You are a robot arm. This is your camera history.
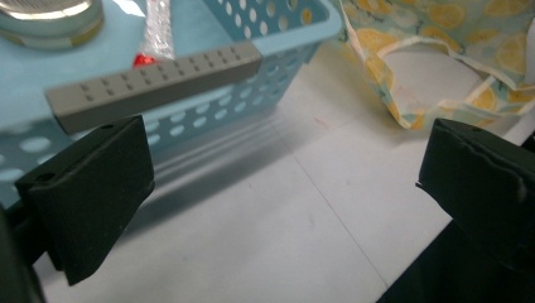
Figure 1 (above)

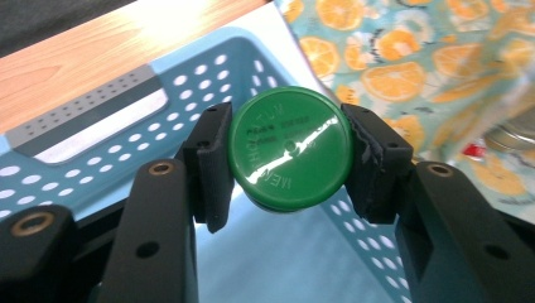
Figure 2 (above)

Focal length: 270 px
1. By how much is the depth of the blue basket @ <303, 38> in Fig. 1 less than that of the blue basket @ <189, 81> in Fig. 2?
0.040 m.
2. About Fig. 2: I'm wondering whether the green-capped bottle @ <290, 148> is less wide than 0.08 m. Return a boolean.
True
